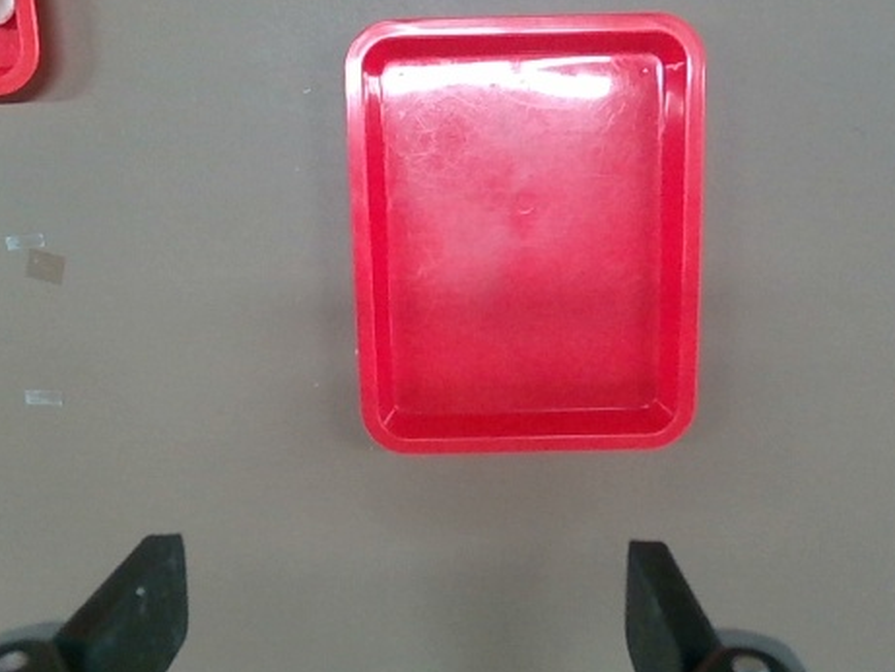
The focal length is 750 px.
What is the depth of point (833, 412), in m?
0.62
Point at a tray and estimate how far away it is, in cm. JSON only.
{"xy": [529, 148], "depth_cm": 58.3}
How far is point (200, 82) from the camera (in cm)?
57.9
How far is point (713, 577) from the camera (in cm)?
64.6
